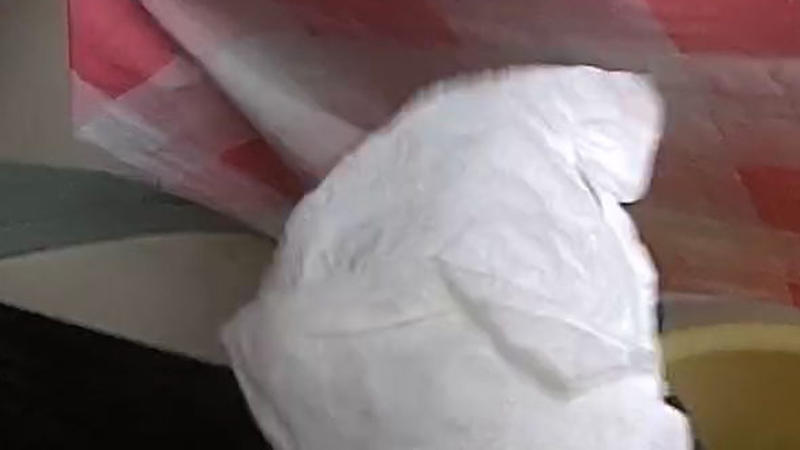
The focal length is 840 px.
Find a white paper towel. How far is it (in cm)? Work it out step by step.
Location: (443, 348)
Edges: (252, 405), (660, 370)
Size in the image = sqrt((660 - 252)^2 + (405 - 370)^2) = 409 px
True size ≈ 5.0 cm
Depth = focal length * true size / size in the image = 840 * 5.0 / 409 = 10.3 cm
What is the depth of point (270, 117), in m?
0.280
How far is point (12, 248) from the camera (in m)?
0.400
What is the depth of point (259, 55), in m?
0.258
